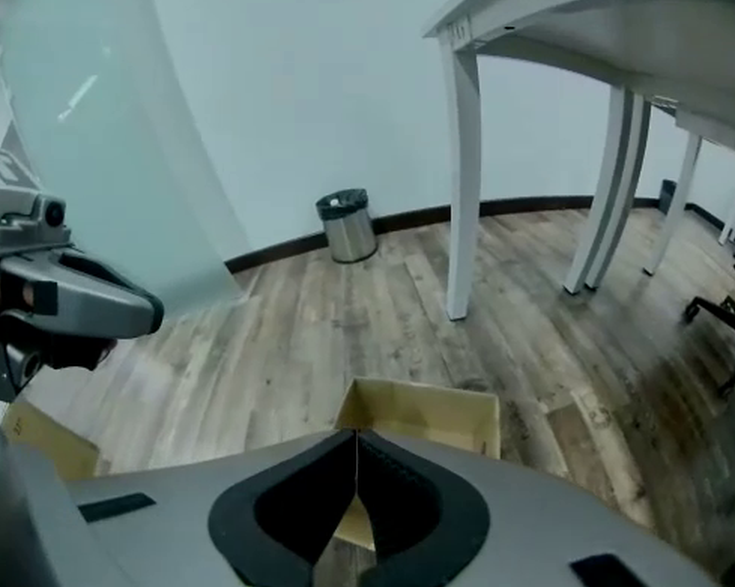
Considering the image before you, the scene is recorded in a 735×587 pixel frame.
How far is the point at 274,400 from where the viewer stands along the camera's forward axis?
23.78 inches

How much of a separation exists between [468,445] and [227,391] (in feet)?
2.430

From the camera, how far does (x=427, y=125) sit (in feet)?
3.087

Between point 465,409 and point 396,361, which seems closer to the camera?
point 465,409

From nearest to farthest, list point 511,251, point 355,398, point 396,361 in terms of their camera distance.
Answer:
point 355,398, point 396,361, point 511,251

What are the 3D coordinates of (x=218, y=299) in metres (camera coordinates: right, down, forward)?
(-0.790, 0.020, 1.081)

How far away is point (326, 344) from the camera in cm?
73.6

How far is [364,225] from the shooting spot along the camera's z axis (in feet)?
3.360

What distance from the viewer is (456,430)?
0.436 meters

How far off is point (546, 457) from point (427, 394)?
1.088ft

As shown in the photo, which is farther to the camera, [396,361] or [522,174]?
[522,174]

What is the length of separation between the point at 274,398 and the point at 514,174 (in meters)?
1.574

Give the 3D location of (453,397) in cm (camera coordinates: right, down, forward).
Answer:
(16.3, 19.4, 38.8)

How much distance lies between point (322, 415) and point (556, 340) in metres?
0.723

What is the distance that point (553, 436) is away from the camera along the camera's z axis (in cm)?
38.0

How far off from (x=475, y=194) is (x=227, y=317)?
3.573ft

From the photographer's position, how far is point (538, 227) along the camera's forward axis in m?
1.070

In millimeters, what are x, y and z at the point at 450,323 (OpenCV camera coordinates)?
(267, 94, 704)

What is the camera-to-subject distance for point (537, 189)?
1.154 m

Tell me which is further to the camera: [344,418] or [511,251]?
[511,251]

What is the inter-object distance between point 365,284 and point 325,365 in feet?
1.309

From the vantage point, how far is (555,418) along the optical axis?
1.343 ft

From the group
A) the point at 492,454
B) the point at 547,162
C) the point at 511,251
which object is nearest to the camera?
the point at 492,454
